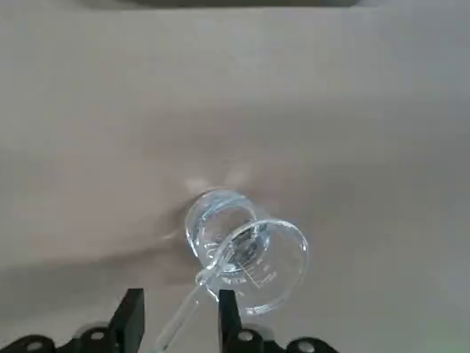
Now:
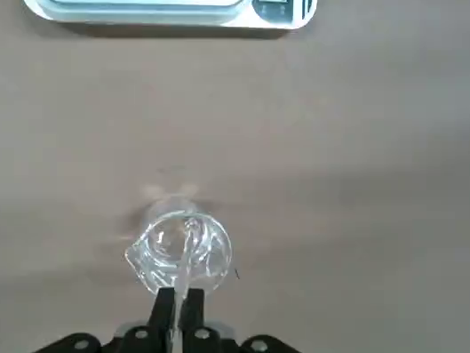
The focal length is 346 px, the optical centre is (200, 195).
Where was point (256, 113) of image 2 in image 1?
[327, 94]
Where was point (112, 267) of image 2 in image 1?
[176, 270]
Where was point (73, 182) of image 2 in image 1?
[132, 183]
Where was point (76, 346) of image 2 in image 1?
on the gripper
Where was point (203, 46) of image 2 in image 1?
[274, 18]
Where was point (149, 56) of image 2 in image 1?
[215, 31]
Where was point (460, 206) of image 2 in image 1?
out of view
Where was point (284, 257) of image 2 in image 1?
[346, 243]
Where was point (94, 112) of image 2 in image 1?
[154, 101]
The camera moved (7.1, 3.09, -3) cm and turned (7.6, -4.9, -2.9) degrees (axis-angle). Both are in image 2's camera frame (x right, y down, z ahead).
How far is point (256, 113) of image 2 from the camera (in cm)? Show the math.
Same point in image 1: (327, 94)
Lens distortion: small
Corrected for the turn = (327, 94) rotated by (-7.6, 4.9, 2.9) degrees = (361, 147)
Disparity in x = 361 − 256 = 105 px
Pixels from centre = 361 − 200 = 161 px
Depth = (focal length × move right − pixels from centre × move ahead) / disparity = (346 × 7.1 − 161 × (-3)) / 105 = (2456.6 − (-483)) / 105 = 2939.6 / 105 = 28.0 cm
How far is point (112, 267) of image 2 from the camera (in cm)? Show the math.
Same point in image 1: (176, 270)
Lens distortion: small
Corrected for the turn = (176, 270) rotated by (-7.6, 4.9, 2.9) degrees = (200, 319)
Disparity in x = 200 − 112 = 88 px
Pixels from centre = 200 − 200 = 0 px
Depth = (focal length × move right − pixels from centre × move ahead) / disparity = (346 × 7.1 − 0 × (-3)) / 88 = (2456.6 − 0) / 88 = 2456.6 / 88 = 27.9 cm
